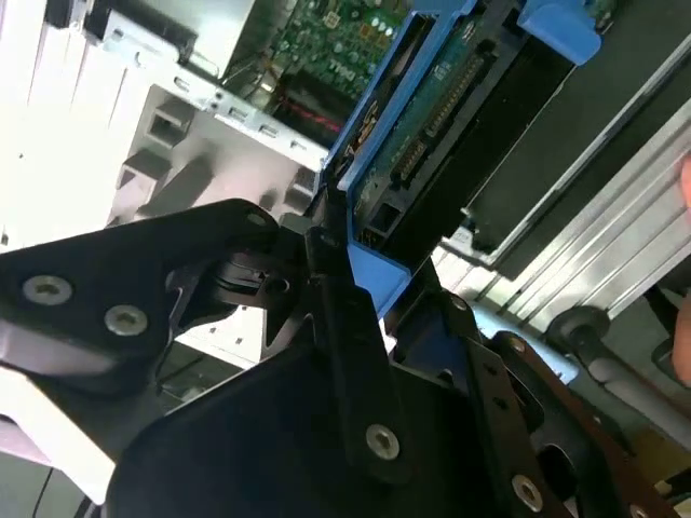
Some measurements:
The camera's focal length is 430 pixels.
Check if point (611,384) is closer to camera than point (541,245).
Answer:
No.
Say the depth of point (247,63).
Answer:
34.2cm.
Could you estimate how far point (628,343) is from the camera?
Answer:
154.2cm.
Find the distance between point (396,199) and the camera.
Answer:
12.4cm.
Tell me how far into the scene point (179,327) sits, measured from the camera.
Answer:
9.6cm.
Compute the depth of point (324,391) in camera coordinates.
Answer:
7.5cm.
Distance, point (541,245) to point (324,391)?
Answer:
28.8cm.
